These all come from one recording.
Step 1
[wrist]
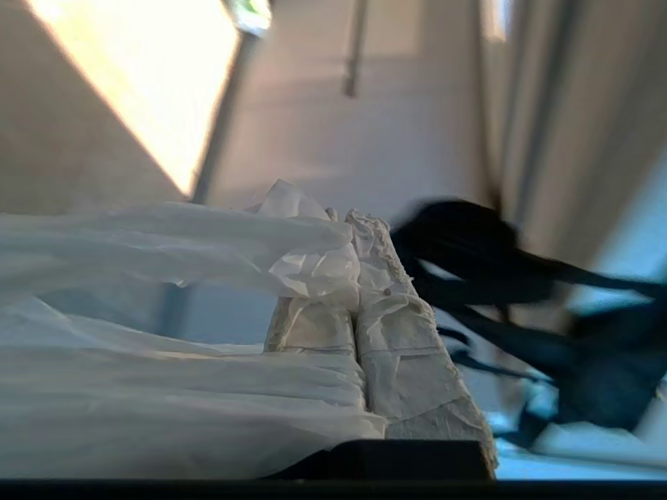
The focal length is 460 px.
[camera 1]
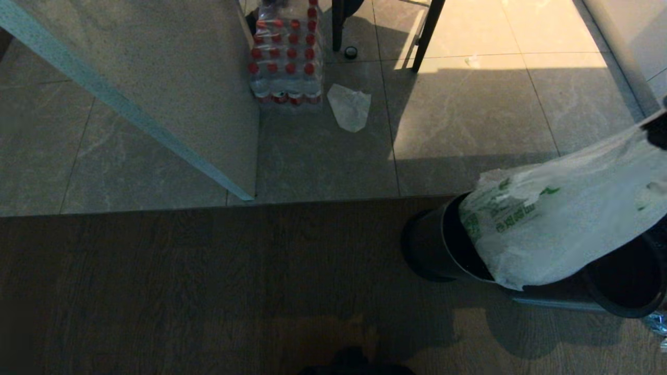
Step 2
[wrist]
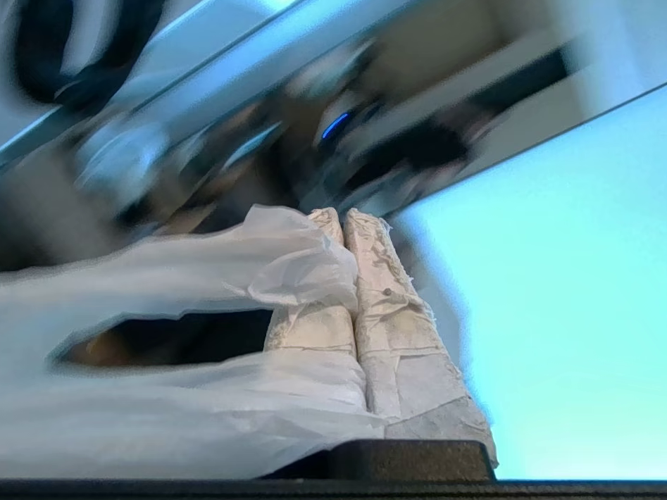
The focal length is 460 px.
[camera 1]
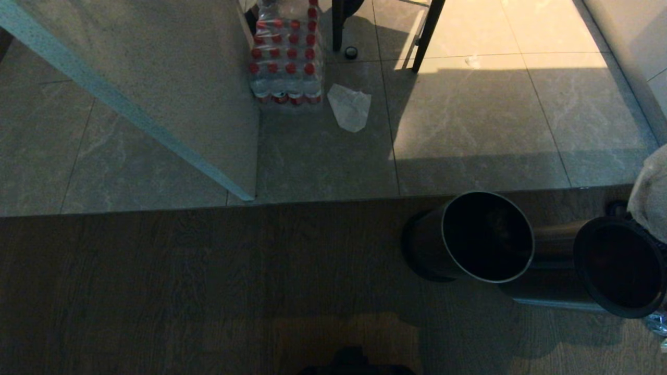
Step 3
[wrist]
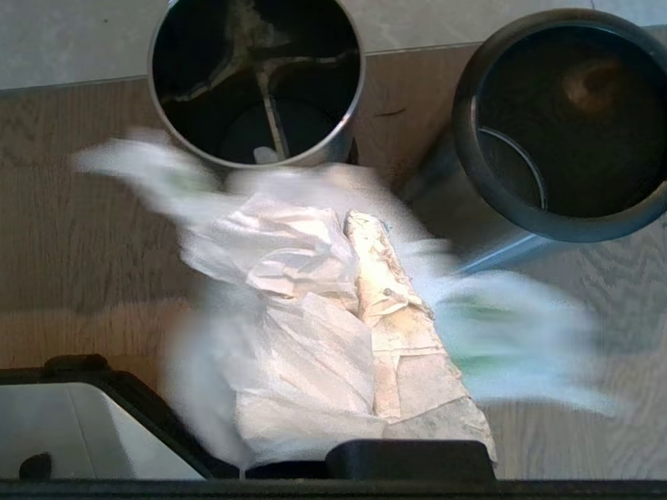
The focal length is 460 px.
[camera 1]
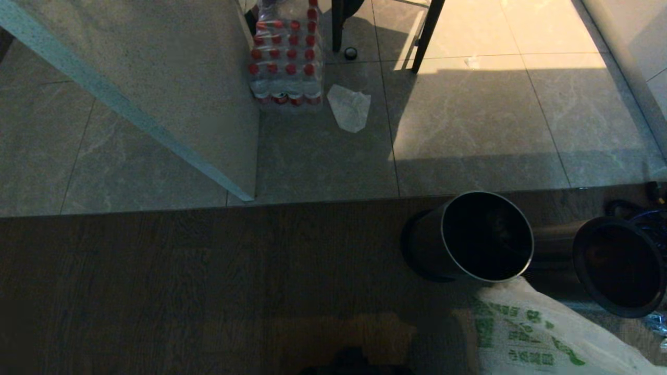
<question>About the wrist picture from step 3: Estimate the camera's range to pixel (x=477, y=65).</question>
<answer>About 40 cm</answer>
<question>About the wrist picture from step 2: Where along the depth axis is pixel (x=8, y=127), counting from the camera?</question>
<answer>About 79 cm</answer>
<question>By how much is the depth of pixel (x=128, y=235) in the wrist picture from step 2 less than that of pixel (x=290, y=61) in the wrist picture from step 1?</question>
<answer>40 cm</answer>
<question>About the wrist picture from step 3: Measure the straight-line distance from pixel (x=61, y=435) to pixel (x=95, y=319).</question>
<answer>About 29 cm</answer>
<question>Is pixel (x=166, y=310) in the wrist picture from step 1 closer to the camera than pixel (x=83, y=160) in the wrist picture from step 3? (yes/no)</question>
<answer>No</answer>
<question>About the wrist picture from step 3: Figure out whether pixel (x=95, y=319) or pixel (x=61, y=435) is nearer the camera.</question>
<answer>Pixel (x=61, y=435)</answer>
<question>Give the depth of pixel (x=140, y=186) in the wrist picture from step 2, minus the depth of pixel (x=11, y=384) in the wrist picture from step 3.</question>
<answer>68 cm</answer>
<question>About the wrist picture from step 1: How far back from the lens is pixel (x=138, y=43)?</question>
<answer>About 110 cm</answer>
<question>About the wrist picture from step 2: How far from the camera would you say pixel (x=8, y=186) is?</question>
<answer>About 99 cm</answer>
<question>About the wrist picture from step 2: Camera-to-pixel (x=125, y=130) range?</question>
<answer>About 106 cm</answer>
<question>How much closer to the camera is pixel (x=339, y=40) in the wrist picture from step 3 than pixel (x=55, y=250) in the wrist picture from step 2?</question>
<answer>56 cm</answer>
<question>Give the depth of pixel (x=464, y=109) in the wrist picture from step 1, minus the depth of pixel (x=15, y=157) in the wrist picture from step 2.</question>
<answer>38 cm</answer>
